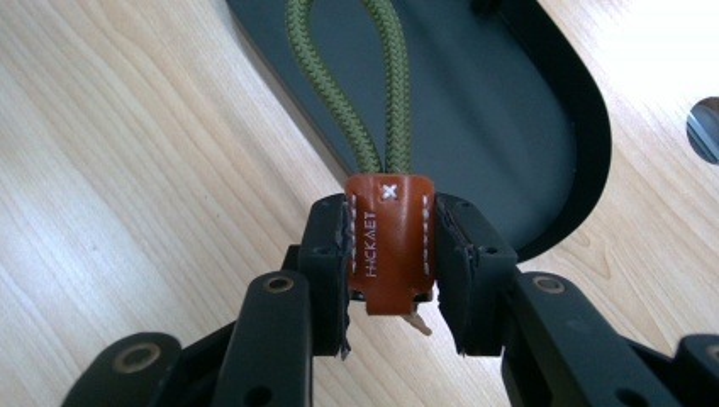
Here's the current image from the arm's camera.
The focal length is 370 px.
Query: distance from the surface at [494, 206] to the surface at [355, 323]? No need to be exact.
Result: about 0.12 m
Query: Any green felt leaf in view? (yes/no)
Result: no
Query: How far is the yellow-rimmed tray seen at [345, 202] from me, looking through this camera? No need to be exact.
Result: no yellow-rimmed tray in view
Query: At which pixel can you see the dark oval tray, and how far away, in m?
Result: [526, 109], 0.25 m
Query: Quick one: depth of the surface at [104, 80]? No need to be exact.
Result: about 0.23 m
